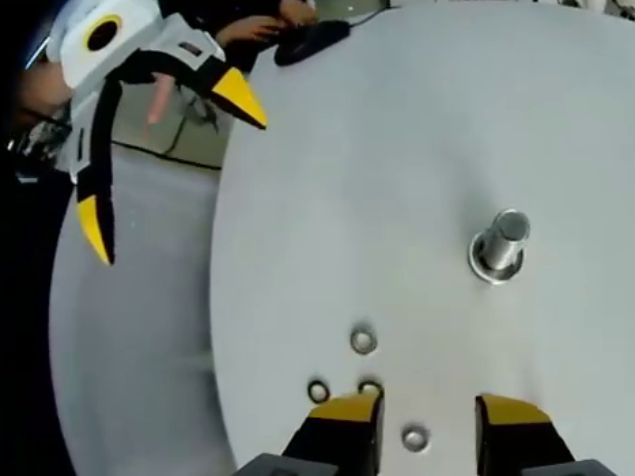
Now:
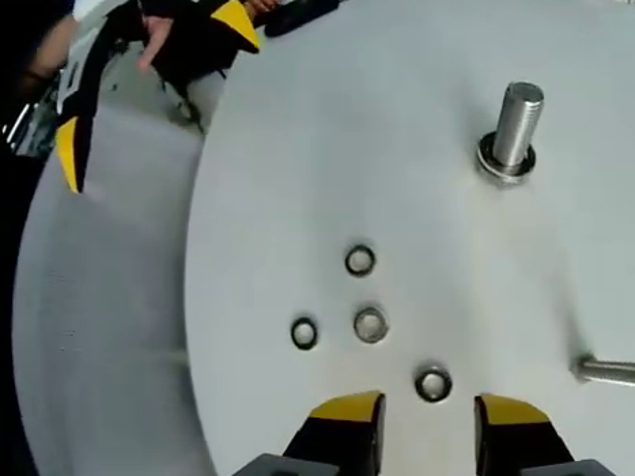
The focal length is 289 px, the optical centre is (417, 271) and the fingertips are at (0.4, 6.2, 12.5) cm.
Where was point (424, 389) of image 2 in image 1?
[408, 442]
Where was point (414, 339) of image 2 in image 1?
[404, 403]
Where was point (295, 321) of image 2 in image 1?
[310, 382]
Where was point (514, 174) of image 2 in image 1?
[501, 278]
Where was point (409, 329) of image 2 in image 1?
[402, 395]
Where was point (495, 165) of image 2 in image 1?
[485, 269]
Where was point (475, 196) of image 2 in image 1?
[466, 290]
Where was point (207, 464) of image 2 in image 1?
[230, 462]
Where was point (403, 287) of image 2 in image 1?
[397, 365]
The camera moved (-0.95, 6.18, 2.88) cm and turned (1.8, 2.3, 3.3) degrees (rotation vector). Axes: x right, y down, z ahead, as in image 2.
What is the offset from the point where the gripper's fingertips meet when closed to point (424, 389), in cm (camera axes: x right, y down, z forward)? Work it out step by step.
Same point in image 1: (408, 442)
Lens distortion: too large to triangulate
Estimated depth: about 13.9 cm
Right of the camera: about 0.4 cm
Down from the camera: about 6.0 cm
From the fingertips = (right, down, depth) - fingertips = (0.4, 6.0, 13.9) - (0.4, 6.2, 12.5) = (0.0, -0.2, 1.4) cm
Is that point where the fingertips would close? maybe
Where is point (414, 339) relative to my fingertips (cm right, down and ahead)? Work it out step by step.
Same point in image 1: (404, 403)
Lens distortion: too large to triangulate
Estimated depth: about 14.7 cm
Right of the camera = (x - centre x) * depth / focal length = (414 - 417) * 14.7 / 289 = -0.2 cm
Down from the camera = (y - centre y) * depth / focal length = (339 - 271) * 14.7 / 289 = 3.5 cm
From the fingertips = (right, down, depth) - fingertips = (-0.2, 3.5, 14.7) - (0.4, 6.2, 12.5) = (-0.6, -2.7, 2.2) cm
Is that point where the fingertips would close? no
